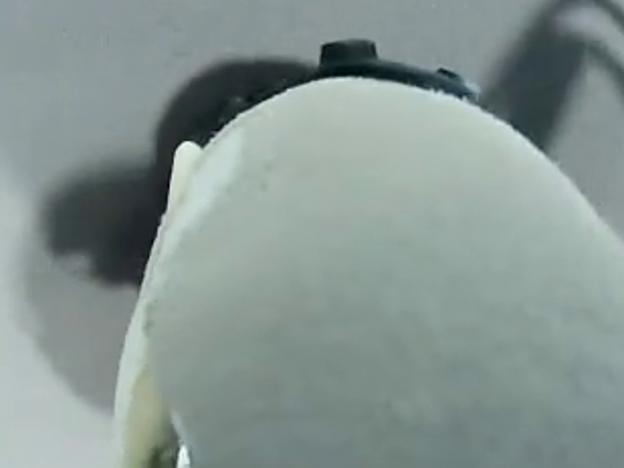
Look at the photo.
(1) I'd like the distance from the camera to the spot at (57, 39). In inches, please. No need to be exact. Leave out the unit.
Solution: 4
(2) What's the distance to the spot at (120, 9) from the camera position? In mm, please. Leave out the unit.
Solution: 111
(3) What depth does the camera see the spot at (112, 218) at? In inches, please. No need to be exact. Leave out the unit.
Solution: 5
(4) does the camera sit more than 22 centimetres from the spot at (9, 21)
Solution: Nope.
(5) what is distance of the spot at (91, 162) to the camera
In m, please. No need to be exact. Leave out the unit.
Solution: 0.12
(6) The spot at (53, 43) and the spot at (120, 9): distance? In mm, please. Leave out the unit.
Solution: 26
